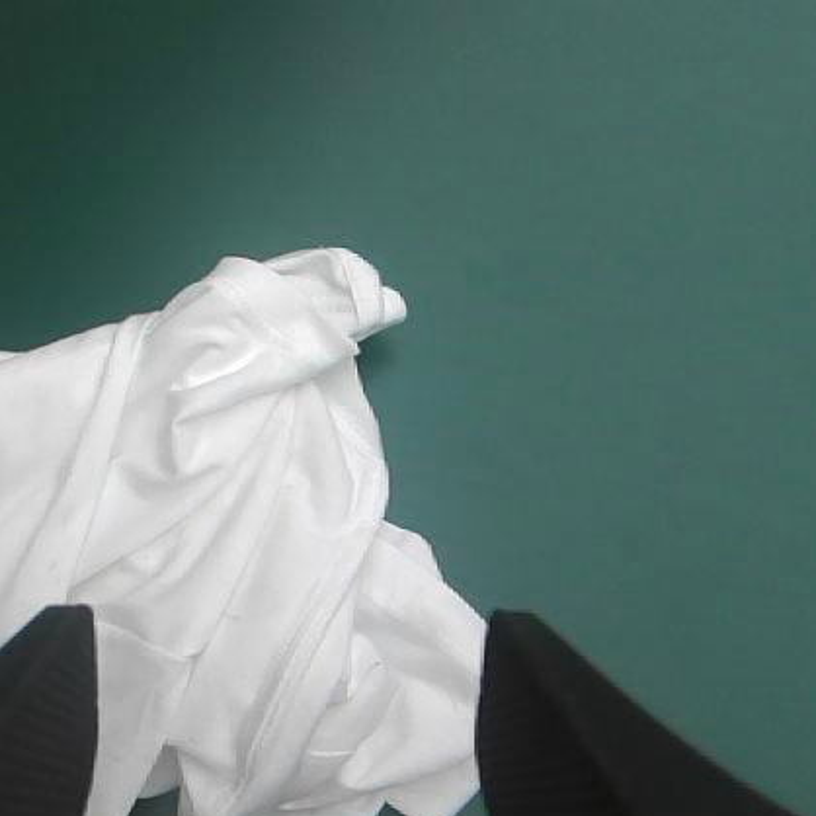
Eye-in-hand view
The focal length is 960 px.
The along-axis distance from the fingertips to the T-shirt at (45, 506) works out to 23.9 cm.
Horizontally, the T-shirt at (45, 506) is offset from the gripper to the left.
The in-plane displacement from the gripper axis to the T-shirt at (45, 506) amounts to 9.3 cm to the left and 9.2 cm down.
